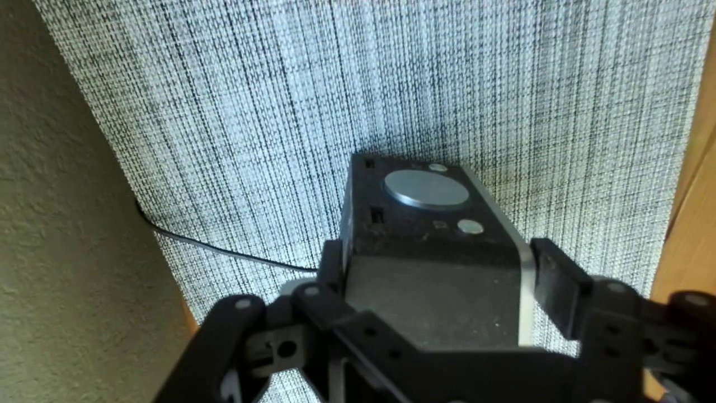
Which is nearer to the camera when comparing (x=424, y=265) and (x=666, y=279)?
(x=424, y=265)

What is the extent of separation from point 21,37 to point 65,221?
0.377 ft

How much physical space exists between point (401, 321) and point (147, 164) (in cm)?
16.2

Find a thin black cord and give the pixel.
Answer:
[223, 251]

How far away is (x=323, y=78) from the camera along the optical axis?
0.213 metres

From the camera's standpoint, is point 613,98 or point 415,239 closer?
point 415,239

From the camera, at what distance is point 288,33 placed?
0.661 ft

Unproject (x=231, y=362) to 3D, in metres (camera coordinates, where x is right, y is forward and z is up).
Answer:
(-0.028, 0.090, -0.035)

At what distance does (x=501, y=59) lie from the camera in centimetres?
22.4

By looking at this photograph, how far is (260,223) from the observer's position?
246 mm

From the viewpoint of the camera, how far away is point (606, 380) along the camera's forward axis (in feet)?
0.247

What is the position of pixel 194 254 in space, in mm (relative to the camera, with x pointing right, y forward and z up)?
(-100, 248, -31)

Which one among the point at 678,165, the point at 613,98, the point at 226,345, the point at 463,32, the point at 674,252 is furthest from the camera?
the point at 674,252

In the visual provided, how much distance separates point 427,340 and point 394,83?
13.4cm

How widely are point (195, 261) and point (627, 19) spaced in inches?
11.11

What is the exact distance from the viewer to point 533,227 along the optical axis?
0.916ft

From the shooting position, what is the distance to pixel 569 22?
0.720ft

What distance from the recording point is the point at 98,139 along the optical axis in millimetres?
319
